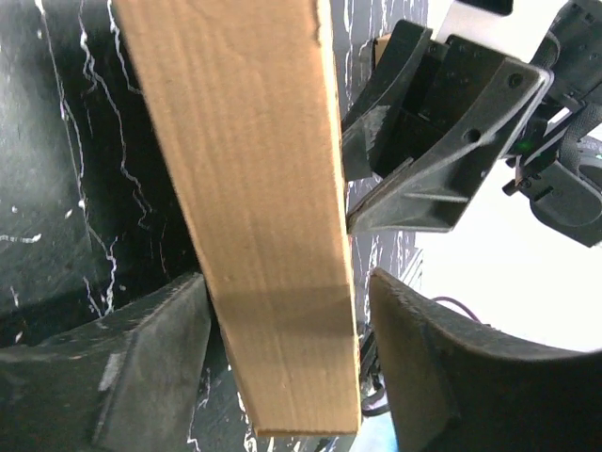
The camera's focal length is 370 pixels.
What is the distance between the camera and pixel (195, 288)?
It's about 12.1 centimetres away.
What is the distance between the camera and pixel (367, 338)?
It's about 46.4 centimetres away.
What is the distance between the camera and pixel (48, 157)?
It's about 11.2 centimetres away.
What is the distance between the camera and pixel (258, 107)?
It's about 10.3 centimetres away.
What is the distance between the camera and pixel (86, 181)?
It's about 12.4 centimetres away.
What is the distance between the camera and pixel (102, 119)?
It's about 12.6 centimetres away.
